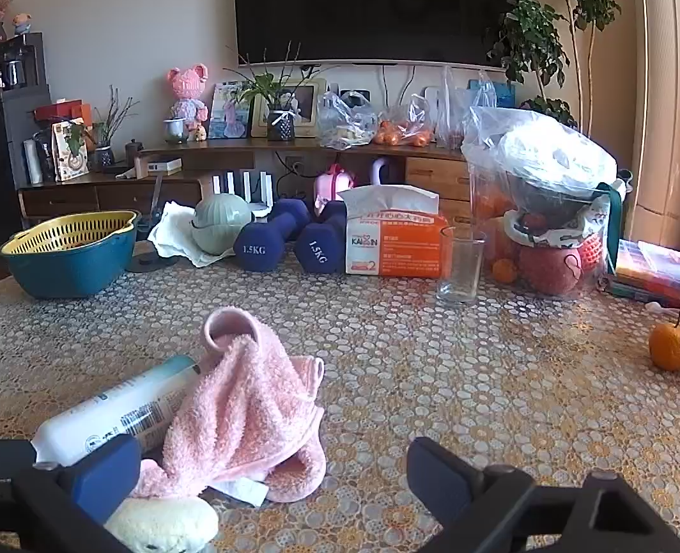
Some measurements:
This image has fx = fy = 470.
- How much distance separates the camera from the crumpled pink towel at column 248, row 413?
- 26.9 cm
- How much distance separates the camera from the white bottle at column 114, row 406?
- 27.2 cm
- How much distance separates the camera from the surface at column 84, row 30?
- 209.1 cm
